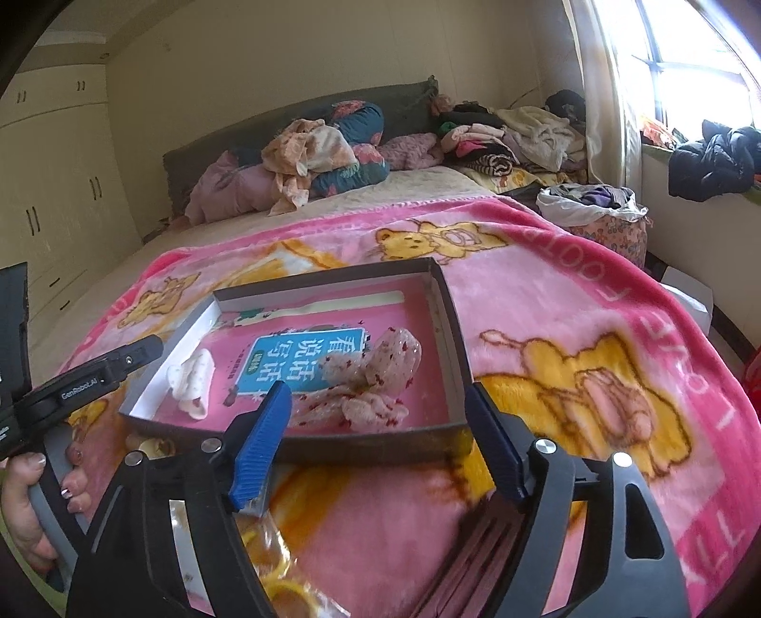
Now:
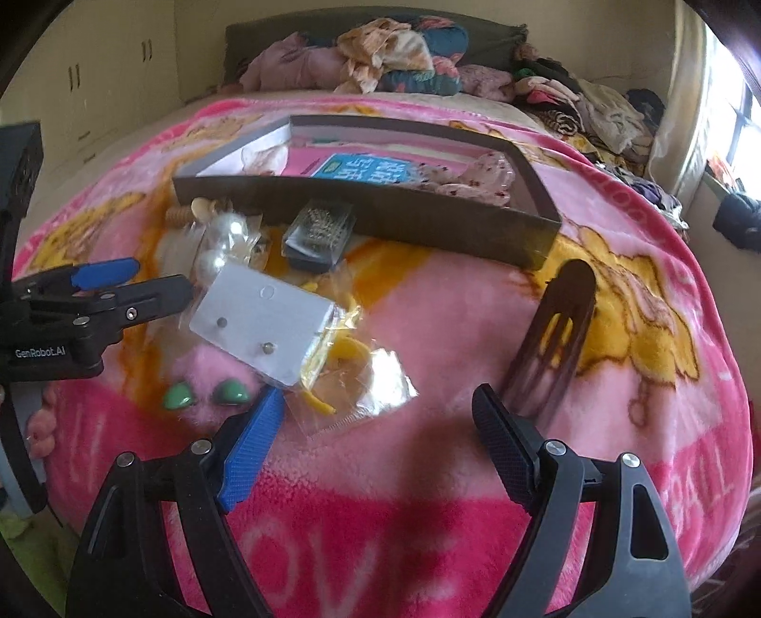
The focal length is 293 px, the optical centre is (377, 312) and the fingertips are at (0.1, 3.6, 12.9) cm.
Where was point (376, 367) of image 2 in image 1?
[313, 604]
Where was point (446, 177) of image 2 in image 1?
[353, 372]
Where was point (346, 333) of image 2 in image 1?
[281, 583]
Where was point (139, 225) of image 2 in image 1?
[109, 446]
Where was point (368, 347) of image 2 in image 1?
[302, 591]
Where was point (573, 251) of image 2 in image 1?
[515, 396]
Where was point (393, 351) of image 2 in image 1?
[325, 588]
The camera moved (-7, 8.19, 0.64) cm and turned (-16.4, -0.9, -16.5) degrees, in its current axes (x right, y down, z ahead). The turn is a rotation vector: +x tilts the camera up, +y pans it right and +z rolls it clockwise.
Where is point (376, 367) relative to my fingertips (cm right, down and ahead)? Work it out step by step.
In image 1: (313, 604)
Lens distortion: too large to triangulate
Estimated depth ≈ 12.2 cm
Right of the camera = (x - centre x) × depth / focal length = (376 - 377) × 12.2 / 293 = 0.0 cm
Down from the camera = (y - centre y) × depth / focal length = (367 - 312) × 12.2 / 293 = 2.3 cm
Offset = (right, down, depth) - fingertips = (0.0, 2.3, 12.2) - (0.1, 3.6, 12.9) = (-0.1, -1.3, -0.7) cm
Between the fingers? maybe
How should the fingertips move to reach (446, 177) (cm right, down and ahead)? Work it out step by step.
In image 1: (353, 372)
Lens distortion: too large to triangulate
Estimated depth ≈ 20.2 cm
Right of the camera ≈ 5.3 cm
Down from the camera ≈ -10.3 cm
Offset = (right, down, depth) - fingertips = (5.3, -10.3, 20.2) - (0.1, 3.6, 12.9) = (5.2, -13.9, 7.3) cm
Between the fingers? no
